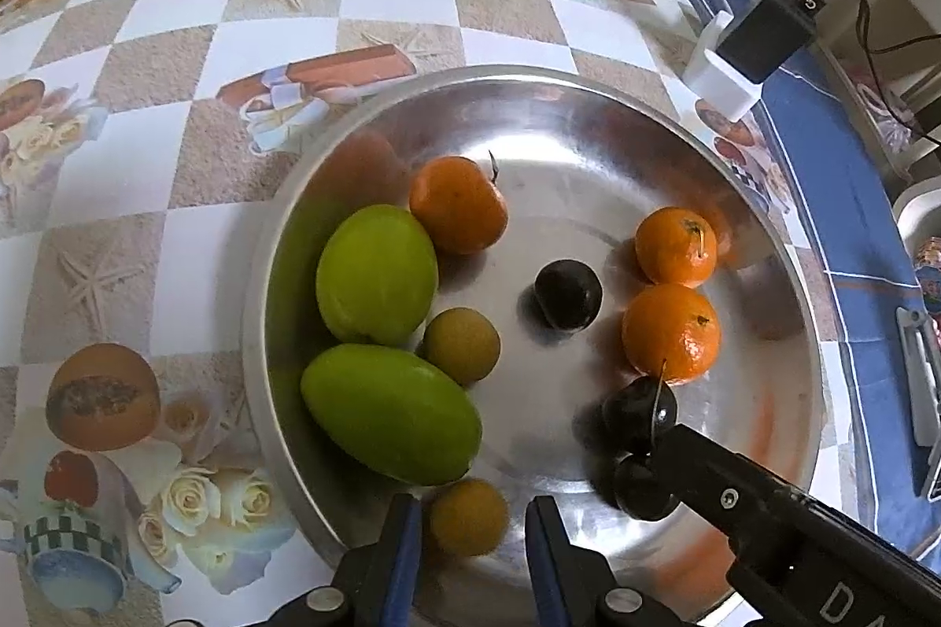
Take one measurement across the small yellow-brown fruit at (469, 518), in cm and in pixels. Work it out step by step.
Actual span ≈ 2.5 cm
Edges: (469, 479), (469, 557)
Apparent span = 557 − 479 = 78 px
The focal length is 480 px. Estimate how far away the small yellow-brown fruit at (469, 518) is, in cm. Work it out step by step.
Distance from the camera = focal length × actual span / apparent span = 480 × 2.5 / 78 = 15.4 cm
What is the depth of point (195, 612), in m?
0.133
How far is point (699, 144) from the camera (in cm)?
19.4
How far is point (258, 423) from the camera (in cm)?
12.4
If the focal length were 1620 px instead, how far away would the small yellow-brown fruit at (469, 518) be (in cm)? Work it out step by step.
Distance from the camera = focal length × actual span / apparent span = 1620 × 2.5 / 78 = 51.9 cm
